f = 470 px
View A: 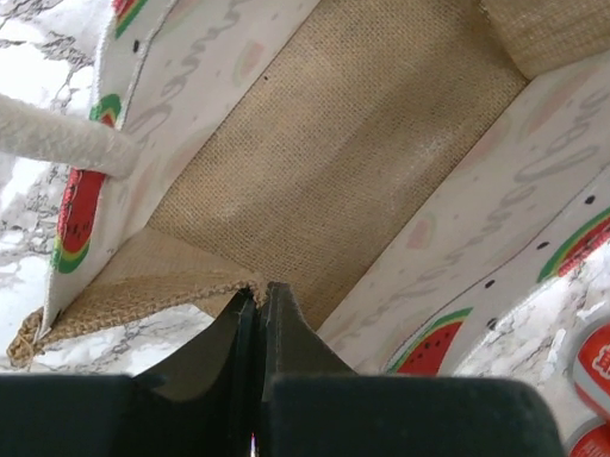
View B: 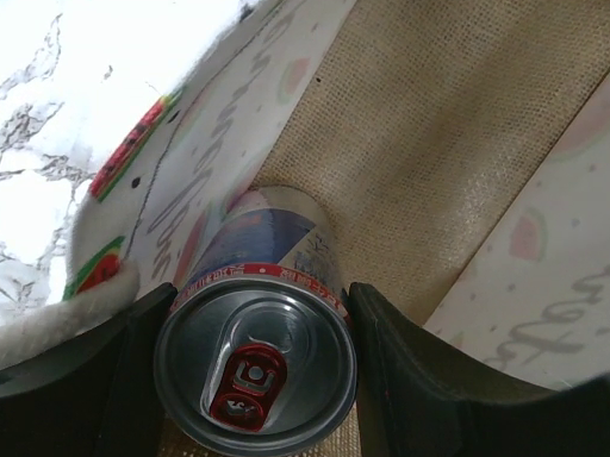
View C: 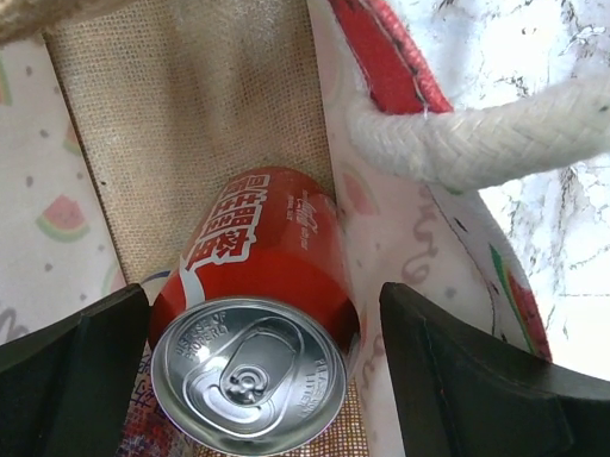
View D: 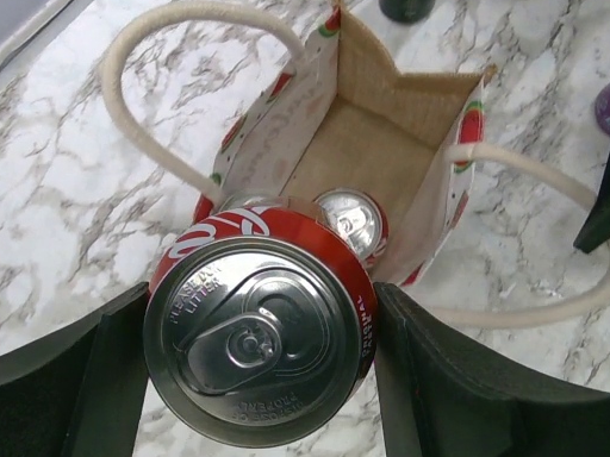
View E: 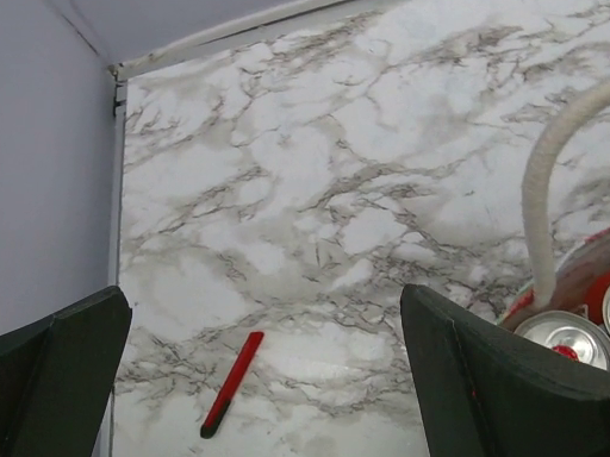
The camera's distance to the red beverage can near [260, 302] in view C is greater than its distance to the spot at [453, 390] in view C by 2.8cm.
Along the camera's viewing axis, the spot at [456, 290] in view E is 39.3cm out.
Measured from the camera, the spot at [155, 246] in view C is 23.5cm away.
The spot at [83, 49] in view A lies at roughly 24.2cm from the camera.
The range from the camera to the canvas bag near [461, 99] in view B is 22.4cm.
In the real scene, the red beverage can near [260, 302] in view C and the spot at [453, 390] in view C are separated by 5.0cm, point to point.
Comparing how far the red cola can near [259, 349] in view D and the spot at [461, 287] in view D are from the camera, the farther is the spot at [461, 287] in view D.
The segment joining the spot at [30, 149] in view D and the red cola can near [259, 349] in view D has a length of 48.1cm.
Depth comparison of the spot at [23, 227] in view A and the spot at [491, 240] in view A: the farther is the spot at [23, 227] in view A.
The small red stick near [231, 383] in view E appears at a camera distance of 40.6cm.
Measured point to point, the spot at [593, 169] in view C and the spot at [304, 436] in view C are 18.6cm apart.
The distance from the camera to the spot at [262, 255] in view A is 25.5cm.
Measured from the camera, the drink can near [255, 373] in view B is 11.5cm away.
